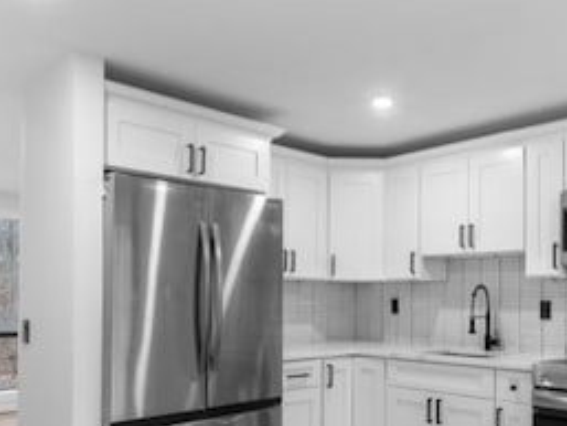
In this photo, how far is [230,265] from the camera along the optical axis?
351cm

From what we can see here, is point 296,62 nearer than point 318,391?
Yes

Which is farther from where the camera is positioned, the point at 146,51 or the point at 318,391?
the point at 318,391

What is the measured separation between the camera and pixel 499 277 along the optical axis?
13.9ft

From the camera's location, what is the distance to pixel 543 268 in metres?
3.62

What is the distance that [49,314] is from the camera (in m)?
3.26

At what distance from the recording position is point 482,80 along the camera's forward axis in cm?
333

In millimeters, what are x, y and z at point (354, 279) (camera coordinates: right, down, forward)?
(534, 491, 4671)

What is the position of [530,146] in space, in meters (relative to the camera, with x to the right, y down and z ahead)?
(1.50, -0.40, 3.79)

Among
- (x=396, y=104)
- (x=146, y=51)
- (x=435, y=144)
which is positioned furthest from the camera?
(x=435, y=144)

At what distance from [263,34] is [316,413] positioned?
234cm

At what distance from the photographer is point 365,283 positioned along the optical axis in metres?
5.17

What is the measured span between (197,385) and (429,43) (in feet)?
6.52

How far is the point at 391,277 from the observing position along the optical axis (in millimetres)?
4590

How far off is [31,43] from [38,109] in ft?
1.54

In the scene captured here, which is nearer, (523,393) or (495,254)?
(523,393)

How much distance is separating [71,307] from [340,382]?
185 centimetres

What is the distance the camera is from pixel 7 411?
296 inches

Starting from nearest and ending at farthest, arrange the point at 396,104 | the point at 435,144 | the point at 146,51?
the point at 146,51 → the point at 396,104 → the point at 435,144

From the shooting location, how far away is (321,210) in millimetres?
4736

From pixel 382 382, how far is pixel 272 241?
1.24 meters

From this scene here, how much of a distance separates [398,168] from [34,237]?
7.97 ft

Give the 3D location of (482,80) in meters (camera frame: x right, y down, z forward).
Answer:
(1.04, -0.68, 3.33)
